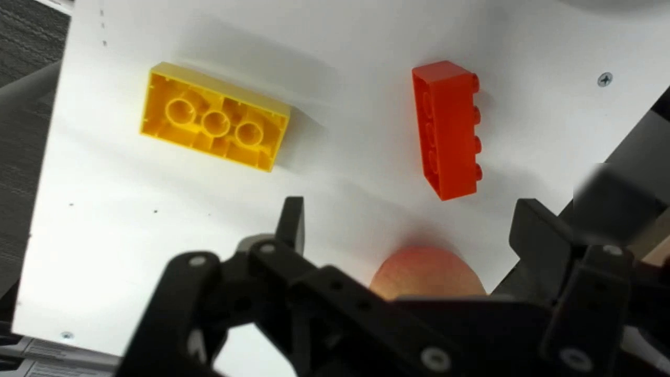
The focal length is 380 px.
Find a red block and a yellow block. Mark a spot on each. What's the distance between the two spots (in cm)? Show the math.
Red block: pixel (445, 82), depth ≈ 17.0 cm
Yellow block: pixel (205, 114), depth ≈ 17.8 cm
Gap across the image ≈ 11.0 cm
Depth gap = 17.8 - 17.0 = 0.8 cm
Straight-line distance = √(gap across the image² + depth gap²) = √(11.0² + 0.8²) = 11.0 cm
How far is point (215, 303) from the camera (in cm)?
10.2
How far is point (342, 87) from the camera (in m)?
0.199
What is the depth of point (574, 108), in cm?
21.9
